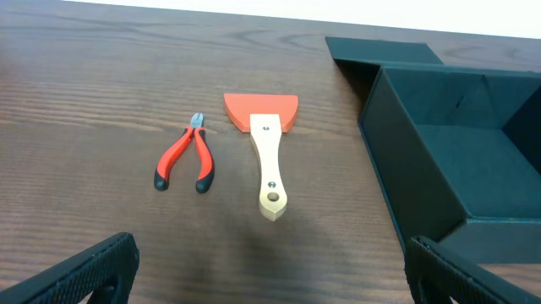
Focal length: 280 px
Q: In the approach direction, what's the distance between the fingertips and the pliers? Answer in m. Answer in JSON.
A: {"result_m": 0.208}
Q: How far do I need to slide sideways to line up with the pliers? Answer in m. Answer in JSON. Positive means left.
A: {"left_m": 0.085}
